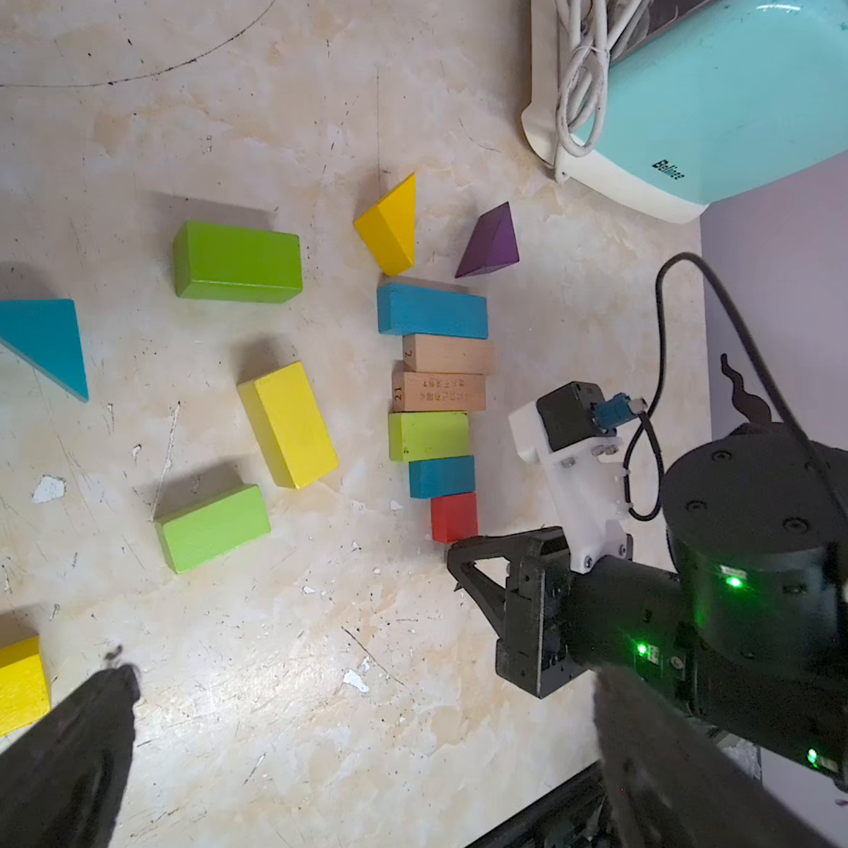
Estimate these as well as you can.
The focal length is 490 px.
Q1. Would the yellow cube @ (5, 682) need a longer hook than the light blue block @ (440, 477) to pull it in to the camera?
A1. no

Q2. Turning the camera which way, left or right, would succeed in moving the yellow cube @ (5, 682) toward the centre of the frame?
A2. left

Q3. To make the yellow cube @ (5, 682)'s bounding box enclose the light blue block @ (440, 477) as well, do you extend it on the left or right side?
A3. right

Q4. Relative to the gripper in the camera image, which side does the light blue block @ (440, 477) leave unoccupied, left or right?
A4. left

